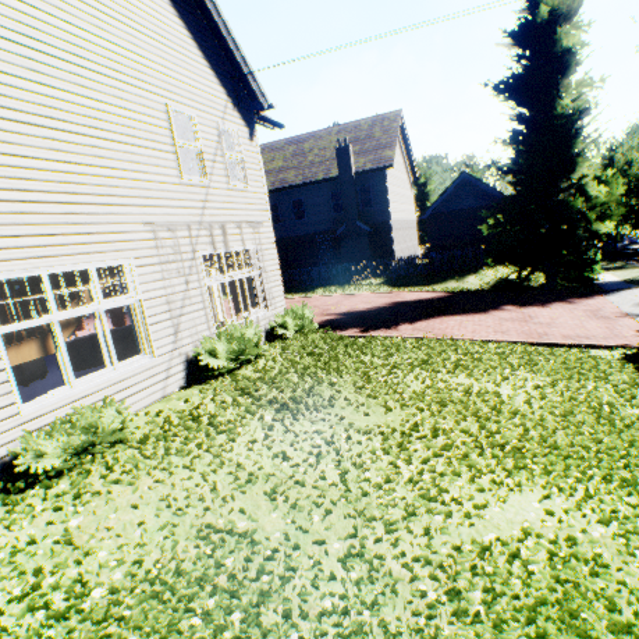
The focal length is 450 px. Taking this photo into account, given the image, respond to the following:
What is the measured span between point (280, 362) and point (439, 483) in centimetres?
539

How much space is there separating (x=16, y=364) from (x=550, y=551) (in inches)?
298

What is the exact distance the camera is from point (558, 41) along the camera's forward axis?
1898cm

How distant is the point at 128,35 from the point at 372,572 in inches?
415

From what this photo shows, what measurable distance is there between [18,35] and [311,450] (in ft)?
25.5

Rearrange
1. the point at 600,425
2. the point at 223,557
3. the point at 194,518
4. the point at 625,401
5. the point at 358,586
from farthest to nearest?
the point at 625,401
the point at 600,425
the point at 194,518
the point at 223,557
the point at 358,586

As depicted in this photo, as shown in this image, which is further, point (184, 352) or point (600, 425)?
point (184, 352)

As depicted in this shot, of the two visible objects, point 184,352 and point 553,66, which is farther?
point 553,66

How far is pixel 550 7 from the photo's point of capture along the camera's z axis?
1982cm

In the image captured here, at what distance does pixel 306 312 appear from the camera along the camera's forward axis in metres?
14.9

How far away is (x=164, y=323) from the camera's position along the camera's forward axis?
9486 millimetres

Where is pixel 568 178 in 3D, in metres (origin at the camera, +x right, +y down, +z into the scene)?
(11.65, -6.49, 20.94)

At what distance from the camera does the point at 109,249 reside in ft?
27.4

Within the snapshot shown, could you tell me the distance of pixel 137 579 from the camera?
4.47 m

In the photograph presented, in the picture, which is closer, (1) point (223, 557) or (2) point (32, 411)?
(1) point (223, 557)

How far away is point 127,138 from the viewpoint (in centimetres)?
904

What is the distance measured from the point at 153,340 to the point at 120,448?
2.71 meters

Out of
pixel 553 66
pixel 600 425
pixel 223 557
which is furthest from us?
pixel 553 66

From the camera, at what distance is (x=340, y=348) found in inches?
475

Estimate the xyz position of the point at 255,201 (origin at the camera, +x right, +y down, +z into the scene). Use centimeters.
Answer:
(-188, -346, 1352)

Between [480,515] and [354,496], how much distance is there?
1602mm

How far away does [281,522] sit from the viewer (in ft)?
17.5

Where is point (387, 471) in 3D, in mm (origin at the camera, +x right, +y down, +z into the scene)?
(1002, 2227, 6344)
